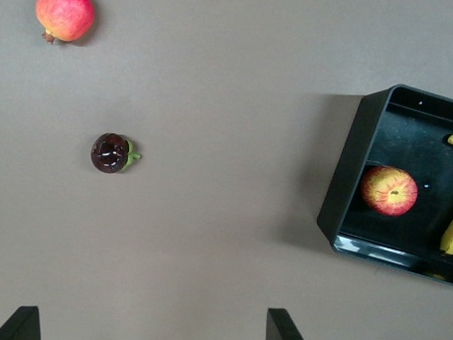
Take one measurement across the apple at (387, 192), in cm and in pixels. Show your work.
Actual size: about 7.0 cm
Edges: (381, 213), (396, 168)
Size in pixels = sqrt((396 - 381)^2 + (213 - 168)^2) = 47 px
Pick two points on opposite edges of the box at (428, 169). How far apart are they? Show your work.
Actual size: about 26.5 cm
Edges: (400, 269), (449, 98)
Size in pixels = sqrt((449 - 400)^2 + (269 - 98)^2) = 178 px
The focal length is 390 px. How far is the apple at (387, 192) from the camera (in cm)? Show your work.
Depth = focal length * actual size / size in pixels = 390 * 7.0 / 47 = 58.1 cm
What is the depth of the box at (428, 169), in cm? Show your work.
Depth = focal length * actual size / size in pixels = 390 * 26.5 / 178 = 58.1 cm
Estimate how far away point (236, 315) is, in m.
0.677
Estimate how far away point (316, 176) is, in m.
0.626
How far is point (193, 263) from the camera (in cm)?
66.2
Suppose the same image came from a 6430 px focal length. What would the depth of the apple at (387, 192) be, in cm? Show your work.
Depth = focal length * actual size / size in pixels = 6430 * 7.0 / 47 = 957.7 cm
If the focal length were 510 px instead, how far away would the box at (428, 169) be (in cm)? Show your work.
Depth = focal length * actual size / size in pixels = 510 * 26.5 / 178 = 75.9 cm
